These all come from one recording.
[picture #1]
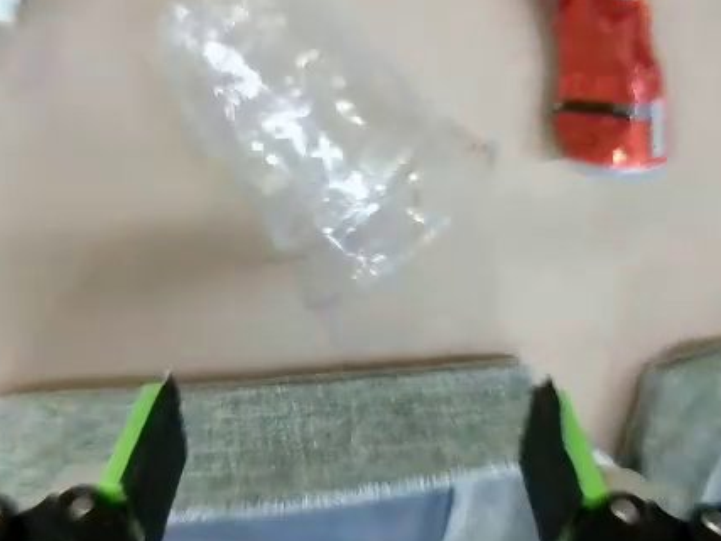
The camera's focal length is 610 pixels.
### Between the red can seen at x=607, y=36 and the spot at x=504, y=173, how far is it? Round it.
Approx. 8 centimeters.

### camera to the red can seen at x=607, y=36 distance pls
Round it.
Approx. 23 centimeters.

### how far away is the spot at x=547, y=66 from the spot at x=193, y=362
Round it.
Approx. 21 centimeters.

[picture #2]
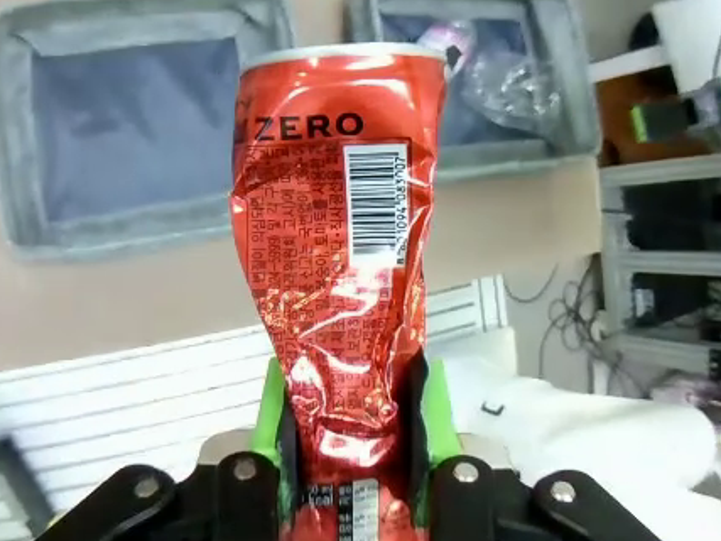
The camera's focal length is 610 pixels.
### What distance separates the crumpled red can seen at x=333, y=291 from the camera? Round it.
Approx. 13 centimeters.

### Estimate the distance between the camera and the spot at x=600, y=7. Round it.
Approx. 204 centimeters.

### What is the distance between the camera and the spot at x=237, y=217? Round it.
Approx. 13 centimeters.

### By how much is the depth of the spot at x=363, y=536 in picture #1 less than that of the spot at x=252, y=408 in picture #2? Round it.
45 centimeters.

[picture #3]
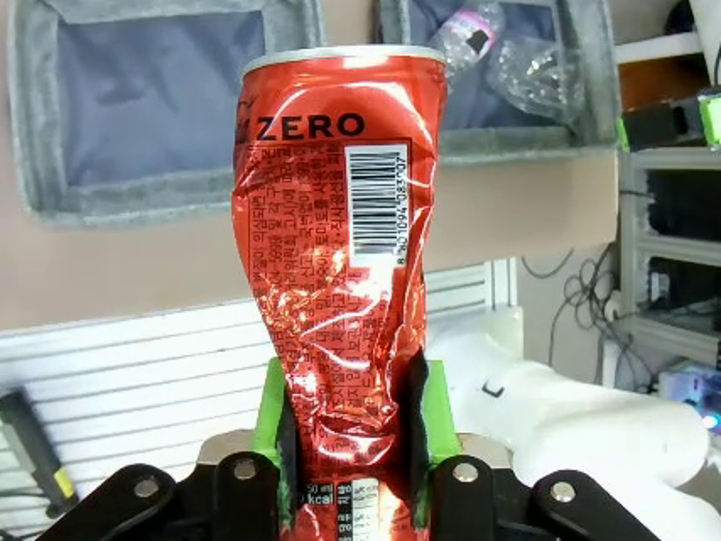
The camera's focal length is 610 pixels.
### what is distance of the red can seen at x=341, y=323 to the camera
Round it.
Approx. 13 centimeters.

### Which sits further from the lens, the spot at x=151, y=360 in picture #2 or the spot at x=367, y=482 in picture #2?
The spot at x=151, y=360 in picture #2.

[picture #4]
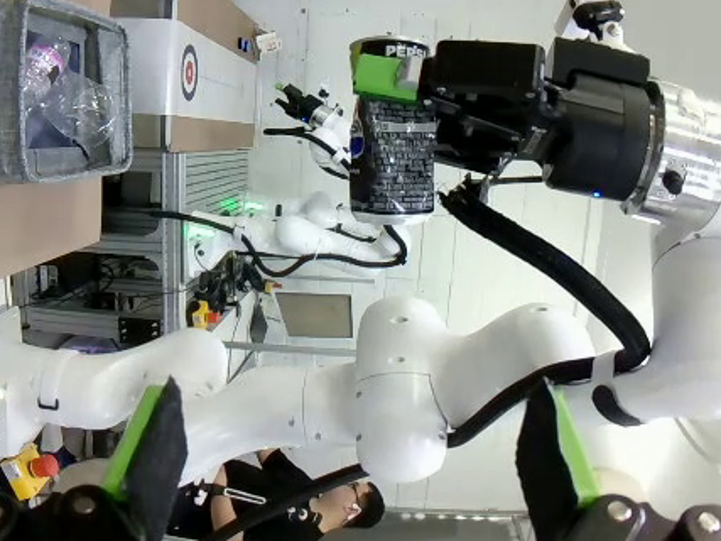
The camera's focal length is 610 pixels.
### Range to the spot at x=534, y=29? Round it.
Approx. 320 centimeters.

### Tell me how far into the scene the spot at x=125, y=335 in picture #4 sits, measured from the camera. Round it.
Approx. 193 centimeters.

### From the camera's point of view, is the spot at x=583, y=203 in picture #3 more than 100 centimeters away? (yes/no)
No.

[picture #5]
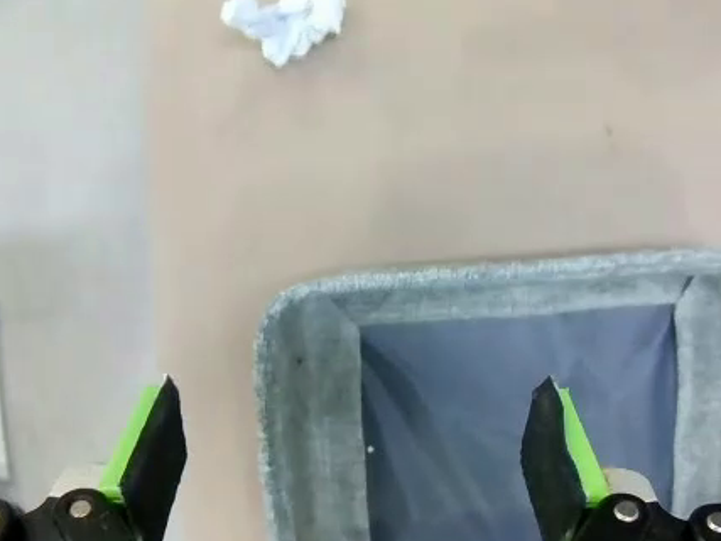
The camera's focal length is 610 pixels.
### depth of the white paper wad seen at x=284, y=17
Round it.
Approx. 38 centimeters.

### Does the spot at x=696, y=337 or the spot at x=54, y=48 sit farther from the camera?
The spot at x=54, y=48.

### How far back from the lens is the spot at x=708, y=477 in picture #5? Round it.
Approx. 34 centimeters.

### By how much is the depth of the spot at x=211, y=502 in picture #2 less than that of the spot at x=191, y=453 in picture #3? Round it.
67 centimeters.

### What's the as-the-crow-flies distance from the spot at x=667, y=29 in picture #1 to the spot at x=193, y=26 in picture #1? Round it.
Approx. 24 centimeters.

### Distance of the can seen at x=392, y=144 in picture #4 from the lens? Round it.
Approx. 34 centimeters.

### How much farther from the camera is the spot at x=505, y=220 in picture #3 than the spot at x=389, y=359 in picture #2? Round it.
60 centimeters.

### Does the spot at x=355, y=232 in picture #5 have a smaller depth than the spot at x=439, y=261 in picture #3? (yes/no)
Yes.

